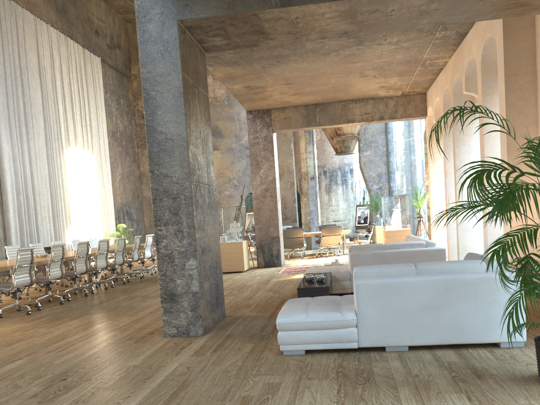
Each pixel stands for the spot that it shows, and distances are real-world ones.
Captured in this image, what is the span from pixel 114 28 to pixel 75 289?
19.5m

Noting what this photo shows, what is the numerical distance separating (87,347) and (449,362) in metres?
3.55

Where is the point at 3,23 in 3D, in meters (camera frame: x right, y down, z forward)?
(-8.20, -5.47, 17.26)

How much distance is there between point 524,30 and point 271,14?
11.0 ft

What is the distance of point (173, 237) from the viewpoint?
18.6 feet

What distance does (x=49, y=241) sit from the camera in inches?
722

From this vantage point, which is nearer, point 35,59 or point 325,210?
point 35,59

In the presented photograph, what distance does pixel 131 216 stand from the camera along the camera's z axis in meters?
26.3

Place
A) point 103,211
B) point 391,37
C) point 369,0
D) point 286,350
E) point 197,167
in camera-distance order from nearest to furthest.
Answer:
point 286,350
point 369,0
point 197,167
point 391,37
point 103,211

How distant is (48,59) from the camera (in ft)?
64.6

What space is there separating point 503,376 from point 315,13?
157 inches

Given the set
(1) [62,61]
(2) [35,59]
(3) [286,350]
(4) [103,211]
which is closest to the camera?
(3) [286,350]

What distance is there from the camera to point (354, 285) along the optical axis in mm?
4625

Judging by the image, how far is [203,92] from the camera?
6542 mm

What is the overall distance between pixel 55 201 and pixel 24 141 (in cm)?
249

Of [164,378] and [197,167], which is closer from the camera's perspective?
[164,378]

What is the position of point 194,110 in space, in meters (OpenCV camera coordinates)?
(-0.83, -1.00, 6.04)

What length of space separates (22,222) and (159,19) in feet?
43.4

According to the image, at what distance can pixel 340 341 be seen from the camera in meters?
4.47

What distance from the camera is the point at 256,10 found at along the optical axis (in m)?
5.62

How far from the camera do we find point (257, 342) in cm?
512

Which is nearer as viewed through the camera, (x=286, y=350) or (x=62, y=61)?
(x=286, y=350)

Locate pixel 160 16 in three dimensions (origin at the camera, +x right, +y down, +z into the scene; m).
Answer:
(-1.12, -1.89, 5.74)
